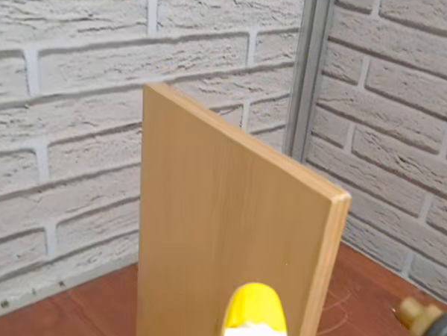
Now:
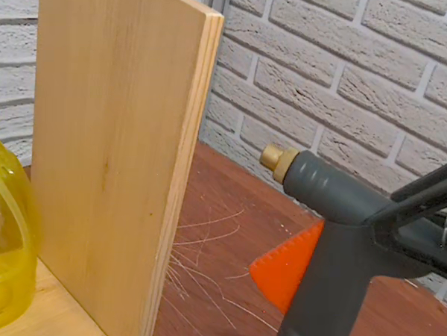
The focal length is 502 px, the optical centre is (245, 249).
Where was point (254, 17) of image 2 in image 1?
[349, 86]
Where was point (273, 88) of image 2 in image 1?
[372, 156]
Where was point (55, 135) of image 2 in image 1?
[161, 284]
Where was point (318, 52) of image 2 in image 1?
[422, 118]
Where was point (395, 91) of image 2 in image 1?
out of view
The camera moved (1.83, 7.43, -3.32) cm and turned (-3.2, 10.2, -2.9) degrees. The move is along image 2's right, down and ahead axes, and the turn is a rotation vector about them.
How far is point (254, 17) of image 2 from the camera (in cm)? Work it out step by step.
In image 1: (349, 86)
Lens distortion: small, but non-square pixels can throw off triangulation
Depth by eye ≈ 77.8 cm
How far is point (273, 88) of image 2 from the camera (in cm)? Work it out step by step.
In image 1: (372, 156)
Lens distortion: small, but non-square pixels can throw off triangulation
Depth by eye ≈ 79.9 cm
